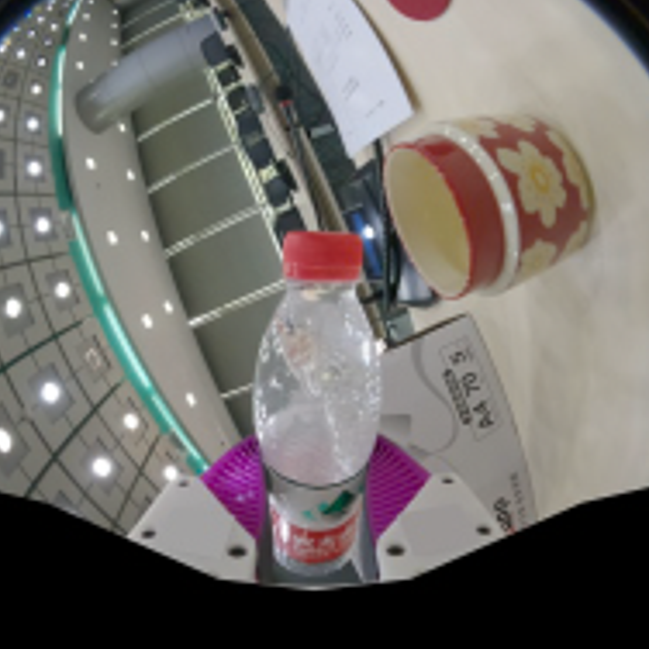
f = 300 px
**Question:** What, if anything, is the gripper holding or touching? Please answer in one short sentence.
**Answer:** The gripper is holding a clear plastic bottle with a red cap.

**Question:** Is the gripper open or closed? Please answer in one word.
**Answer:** Closed

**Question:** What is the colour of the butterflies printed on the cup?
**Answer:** The cup has flowers, not butterflies.

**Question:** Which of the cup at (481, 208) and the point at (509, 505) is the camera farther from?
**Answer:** point at (509, 505)

